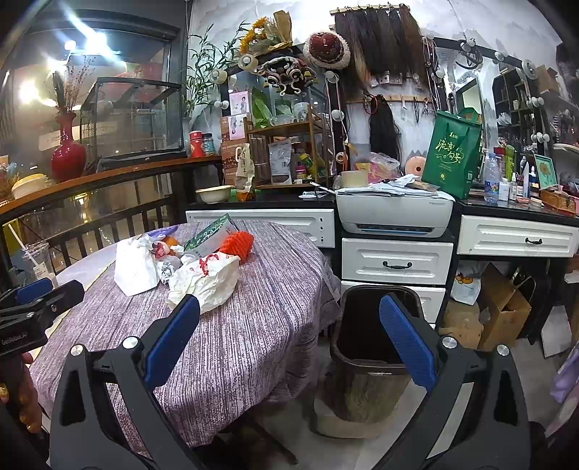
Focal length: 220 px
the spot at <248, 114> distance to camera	44.0 in
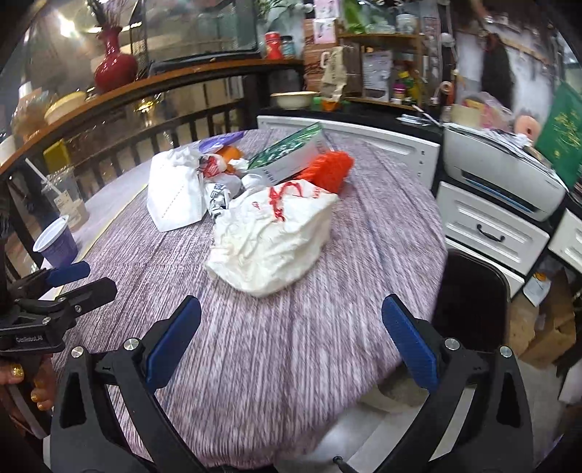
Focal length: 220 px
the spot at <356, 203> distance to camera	11.1 in
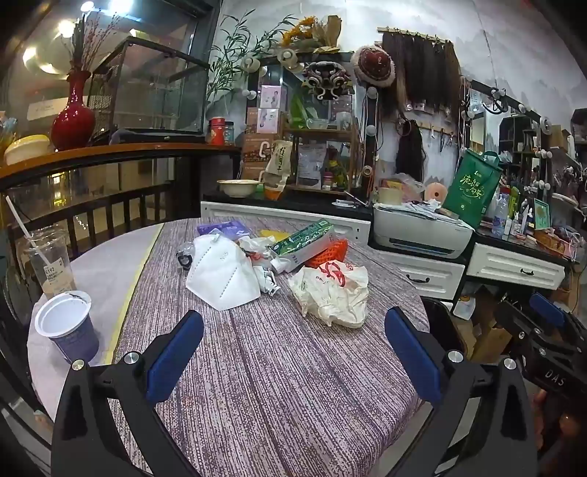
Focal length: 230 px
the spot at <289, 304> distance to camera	12.8 in
